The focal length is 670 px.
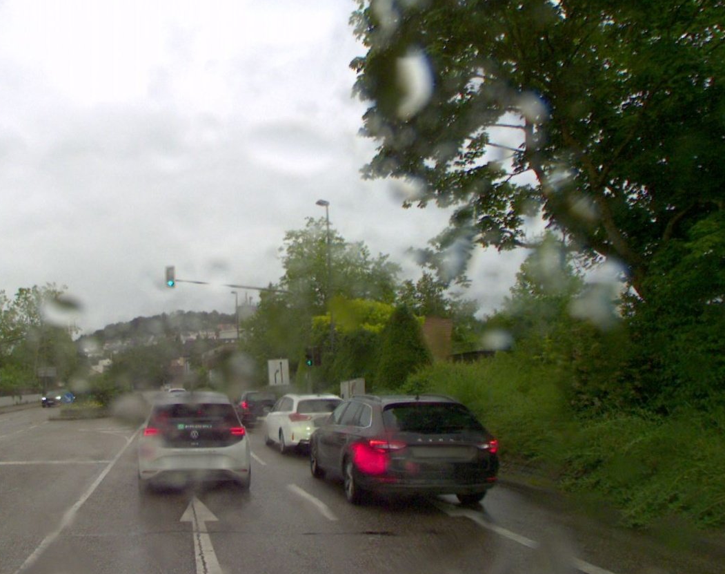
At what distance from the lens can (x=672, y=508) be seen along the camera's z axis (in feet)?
27.4

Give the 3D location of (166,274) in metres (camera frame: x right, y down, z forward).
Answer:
(-8.57, -0.67, 28.49)

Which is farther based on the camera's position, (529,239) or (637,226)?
(529,239)

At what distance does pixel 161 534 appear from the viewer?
8.84 metres

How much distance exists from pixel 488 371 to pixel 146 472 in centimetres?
1310

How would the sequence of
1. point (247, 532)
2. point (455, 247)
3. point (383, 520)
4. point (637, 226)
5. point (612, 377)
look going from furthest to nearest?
point (455, 247) → point (637, 226) → point (612, 377) → point (247, 532) → point (383, 520)

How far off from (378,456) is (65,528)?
388 centimetres

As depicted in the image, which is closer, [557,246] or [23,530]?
[23,530]

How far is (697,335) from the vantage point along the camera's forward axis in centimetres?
1051

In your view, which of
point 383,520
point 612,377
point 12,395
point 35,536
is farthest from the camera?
point 12,395

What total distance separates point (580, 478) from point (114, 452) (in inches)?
427

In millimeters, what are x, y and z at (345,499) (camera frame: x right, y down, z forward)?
(-261, 2899, 9354)

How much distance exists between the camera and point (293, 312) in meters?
55.4

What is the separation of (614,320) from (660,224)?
184 cm

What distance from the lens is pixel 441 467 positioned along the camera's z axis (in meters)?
8.47

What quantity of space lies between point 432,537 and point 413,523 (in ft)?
1.19

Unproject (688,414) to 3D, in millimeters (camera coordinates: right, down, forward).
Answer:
(3705, 1582, 9386)

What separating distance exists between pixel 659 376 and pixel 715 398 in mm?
1389

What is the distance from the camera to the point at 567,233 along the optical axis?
1339 centimetres

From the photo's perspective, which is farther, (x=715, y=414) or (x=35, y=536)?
(x=715, y=414)

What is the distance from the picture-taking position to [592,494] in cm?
960

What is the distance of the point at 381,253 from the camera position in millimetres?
60217

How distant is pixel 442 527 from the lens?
27.1ft
